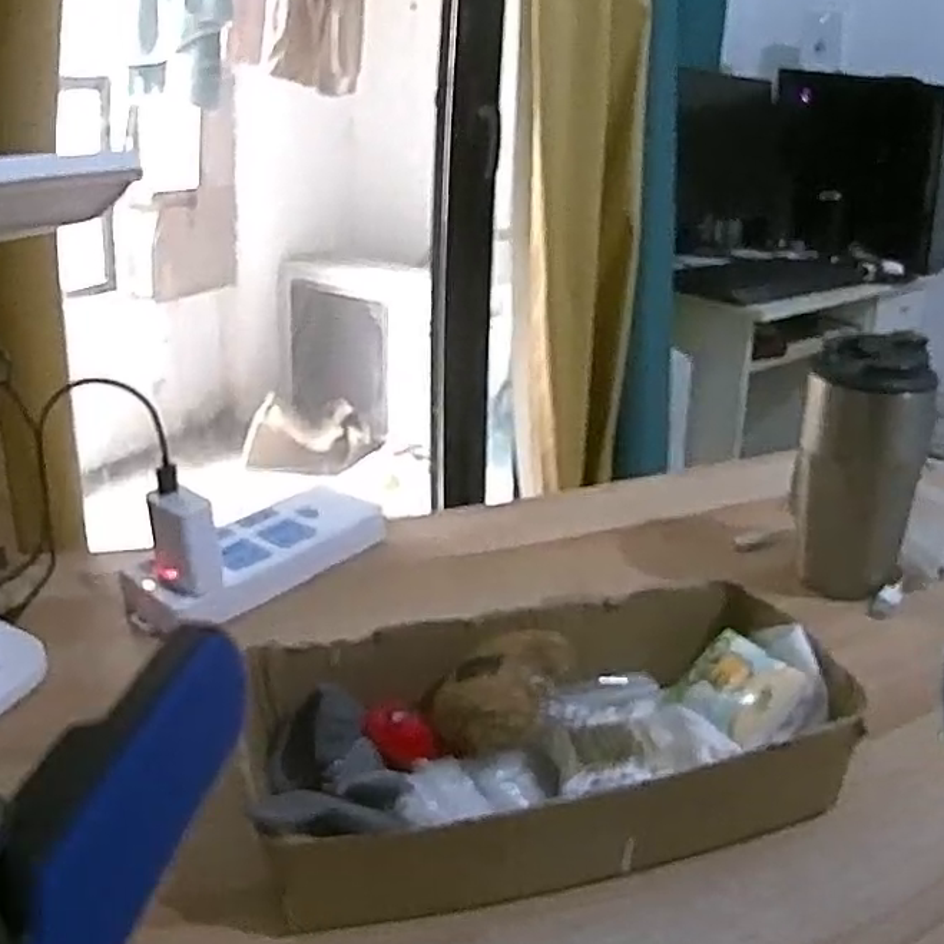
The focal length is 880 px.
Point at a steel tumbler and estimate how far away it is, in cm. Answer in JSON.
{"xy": [860, 469], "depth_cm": 53.3}
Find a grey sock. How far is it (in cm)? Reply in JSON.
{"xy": [331, 755], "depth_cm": 34.6}
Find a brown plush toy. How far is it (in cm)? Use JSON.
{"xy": [502, 684], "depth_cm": 37.1}
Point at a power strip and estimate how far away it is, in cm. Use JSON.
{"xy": [267, 546], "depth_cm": 54.9}
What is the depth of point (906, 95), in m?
1.845
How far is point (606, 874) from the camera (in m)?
0.334
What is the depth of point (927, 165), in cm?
185.4
